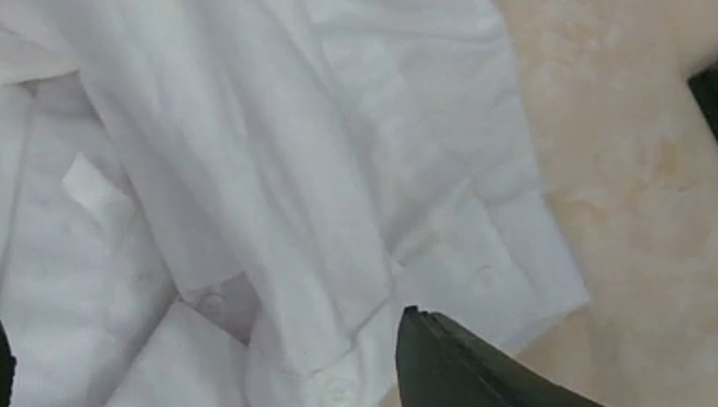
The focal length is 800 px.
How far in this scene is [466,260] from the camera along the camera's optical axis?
1.168 ft

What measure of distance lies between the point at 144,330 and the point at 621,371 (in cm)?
23.2

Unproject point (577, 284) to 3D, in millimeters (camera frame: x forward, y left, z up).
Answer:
(382, -96, -37)

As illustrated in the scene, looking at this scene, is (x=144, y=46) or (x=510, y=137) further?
(x=510, y=137)

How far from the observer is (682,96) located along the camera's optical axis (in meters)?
0.437

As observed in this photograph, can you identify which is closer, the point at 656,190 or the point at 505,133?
the point at 505,133

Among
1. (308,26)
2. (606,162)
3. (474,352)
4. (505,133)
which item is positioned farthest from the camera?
(606,162)

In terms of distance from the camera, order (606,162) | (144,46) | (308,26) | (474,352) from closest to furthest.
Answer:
(474,352)
(144,46)
(308,26)
(606,162)

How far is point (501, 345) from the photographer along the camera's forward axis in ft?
1.188

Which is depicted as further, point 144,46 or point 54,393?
point 54,393

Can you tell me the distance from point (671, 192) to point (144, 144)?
0.271 meters

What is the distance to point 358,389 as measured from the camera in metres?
0.263

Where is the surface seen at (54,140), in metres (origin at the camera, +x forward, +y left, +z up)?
(0.274, 0.110, 0.023)

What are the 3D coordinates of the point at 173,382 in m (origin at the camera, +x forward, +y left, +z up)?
(0.266, 0.064, -0.061)

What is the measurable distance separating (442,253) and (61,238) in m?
0.163

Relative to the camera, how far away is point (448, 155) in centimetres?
36.0

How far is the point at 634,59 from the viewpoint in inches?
16.78

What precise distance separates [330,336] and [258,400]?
0.039m

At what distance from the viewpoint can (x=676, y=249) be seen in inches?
16.52

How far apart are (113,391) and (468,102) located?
0.652ft

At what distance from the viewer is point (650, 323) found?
40.6 centimetres

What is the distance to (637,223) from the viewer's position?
41.2 cm

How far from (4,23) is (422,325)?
7.37 inches
